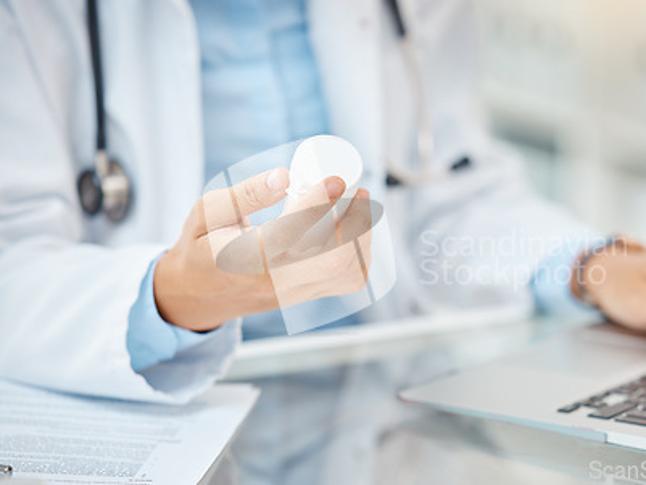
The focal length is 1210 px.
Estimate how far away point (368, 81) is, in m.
1.001
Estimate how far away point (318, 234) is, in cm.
65.2
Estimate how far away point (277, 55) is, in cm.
95.0
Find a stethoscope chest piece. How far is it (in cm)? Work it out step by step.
Location: (105, 189)
Edge pixels: (97, 155), (115, 221)
Span in pixels = √((115 - 97)² + (221 - 155)²) = 68 px
Actual span ≈ 5.0 cm
Depth = focal length × actual span / span in pixels = 1210 × 5.0 / 68 = 89.0 cm
